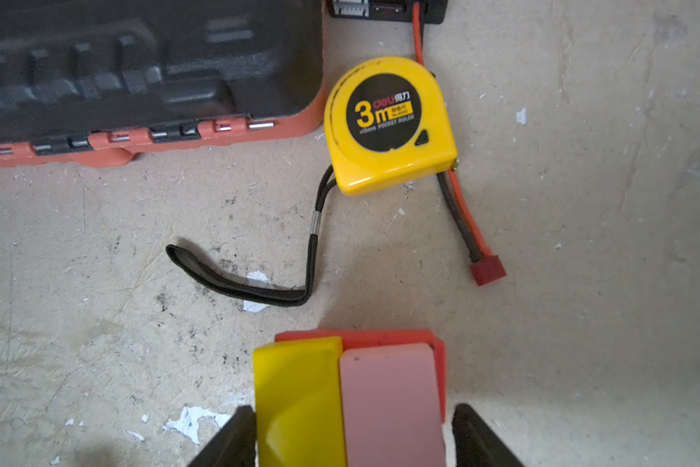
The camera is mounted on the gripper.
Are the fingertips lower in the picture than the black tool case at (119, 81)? yep
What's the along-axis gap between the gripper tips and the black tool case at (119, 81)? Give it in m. 0.076
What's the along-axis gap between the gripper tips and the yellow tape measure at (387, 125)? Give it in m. 0.084
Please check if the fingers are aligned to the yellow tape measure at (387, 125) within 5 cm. nope
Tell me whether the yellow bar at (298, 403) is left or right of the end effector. left
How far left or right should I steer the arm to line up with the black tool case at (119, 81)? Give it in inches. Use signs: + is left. 3.7
